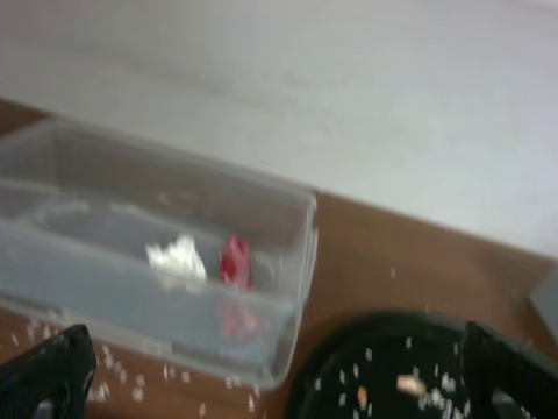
how about the point at (470, 302), is it farther than 1100 millimeters from the camera
True or false? false
how about the point at (20, 275), is it farther than 600 millimeters from the camera
True or false? false
how about the point at (294, 322), is it farther than 800 millimeters from the camera
True or false? false
how about the point at (107, 113), is it farther than 310 millimeters from the camera
True or false? true
